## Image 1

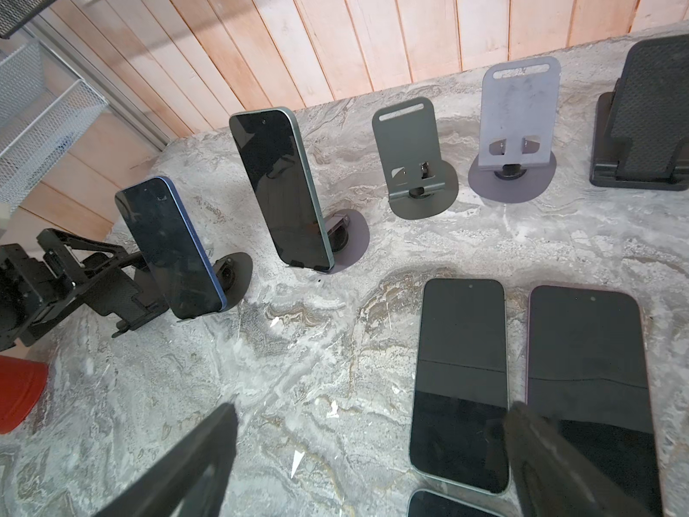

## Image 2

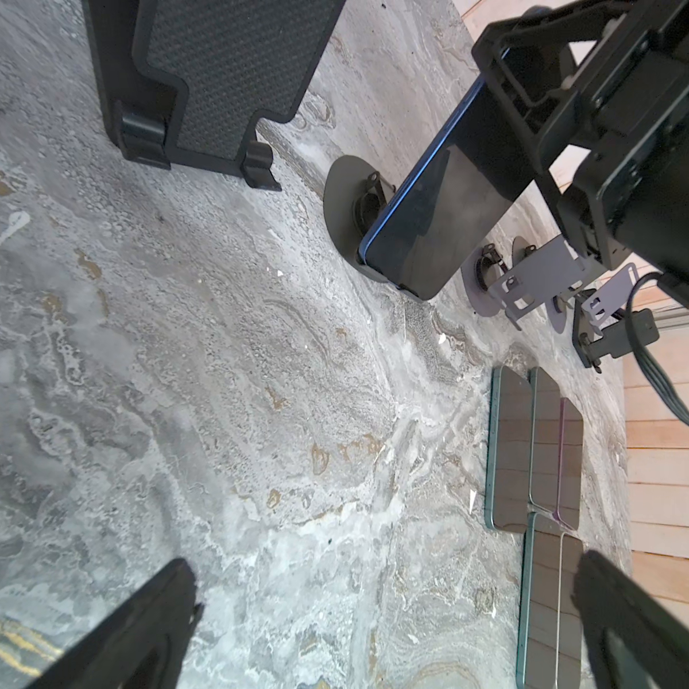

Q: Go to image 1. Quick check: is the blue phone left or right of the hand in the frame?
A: Left.
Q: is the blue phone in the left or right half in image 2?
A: Right.
